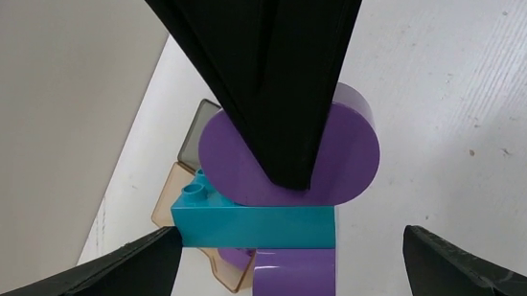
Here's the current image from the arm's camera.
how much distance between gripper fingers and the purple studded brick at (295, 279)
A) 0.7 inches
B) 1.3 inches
A

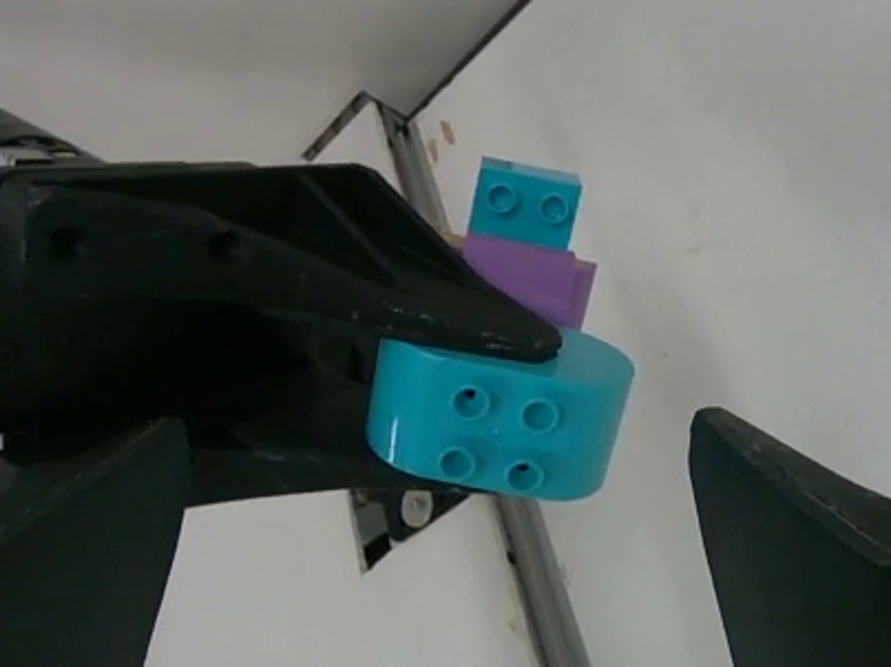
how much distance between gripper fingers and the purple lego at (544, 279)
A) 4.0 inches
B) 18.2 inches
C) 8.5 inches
A

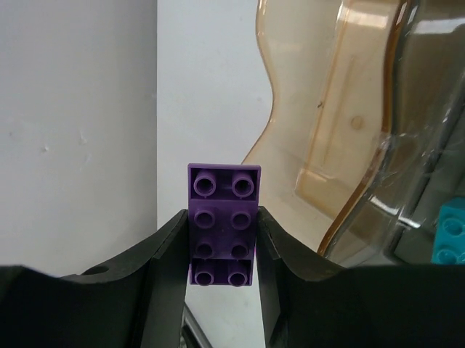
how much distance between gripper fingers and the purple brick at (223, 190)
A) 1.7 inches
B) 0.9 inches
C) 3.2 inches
B

